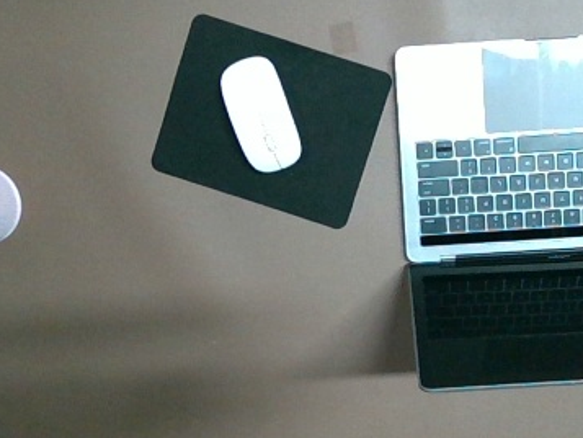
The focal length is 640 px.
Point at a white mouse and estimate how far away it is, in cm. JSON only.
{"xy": [252, 89], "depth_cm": 61.0}
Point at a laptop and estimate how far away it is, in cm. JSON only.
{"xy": [557, 154], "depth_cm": 62.1}
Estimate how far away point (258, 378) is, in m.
0.66
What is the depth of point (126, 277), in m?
0.65
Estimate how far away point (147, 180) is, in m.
0.64
